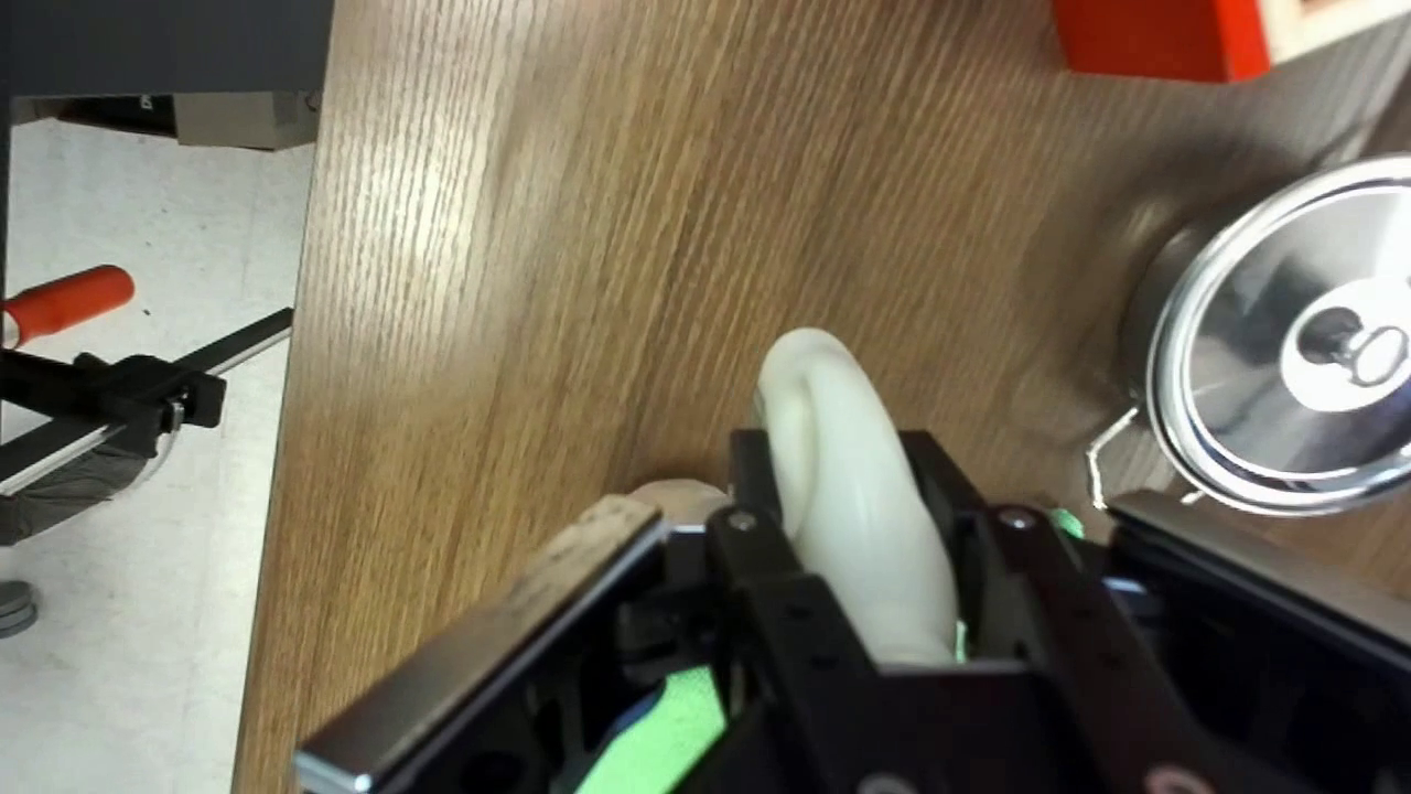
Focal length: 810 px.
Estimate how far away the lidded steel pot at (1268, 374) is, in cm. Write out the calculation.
True size: about 8.7 cm
Edges: (1248, 205), (1248, 511)
Apparent size = 511 - 205 = 306 px
Distance = focal length * true size / apparent size = 810 * 8.7 / 306 = 23.0 cm
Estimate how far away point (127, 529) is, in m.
1.08
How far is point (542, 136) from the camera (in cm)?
23.4
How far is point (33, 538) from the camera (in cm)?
108.6
